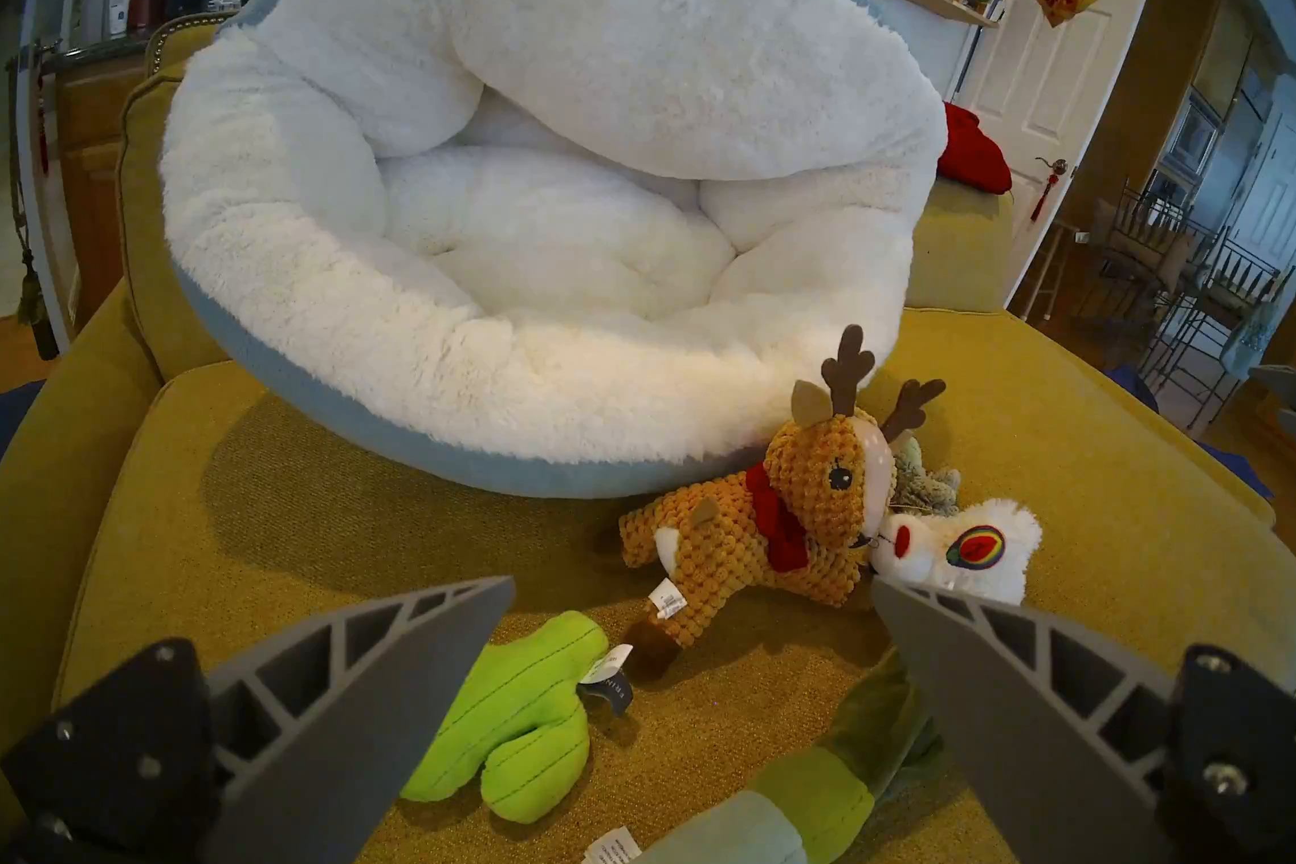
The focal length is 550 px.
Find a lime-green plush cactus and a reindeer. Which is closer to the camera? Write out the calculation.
Lime-green plush cactus: at (517, 717), depth ≈ 21.2 cm
Reindeer: at (791, 525), depth ≈ 28.3 cm
Comparison: 21.2 < 28.3
Answer: lime-green plush cactus
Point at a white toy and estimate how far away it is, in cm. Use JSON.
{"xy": [978, 549], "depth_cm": 26.6}
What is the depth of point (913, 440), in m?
0.472
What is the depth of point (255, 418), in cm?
35.9
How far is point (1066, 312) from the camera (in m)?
3.127
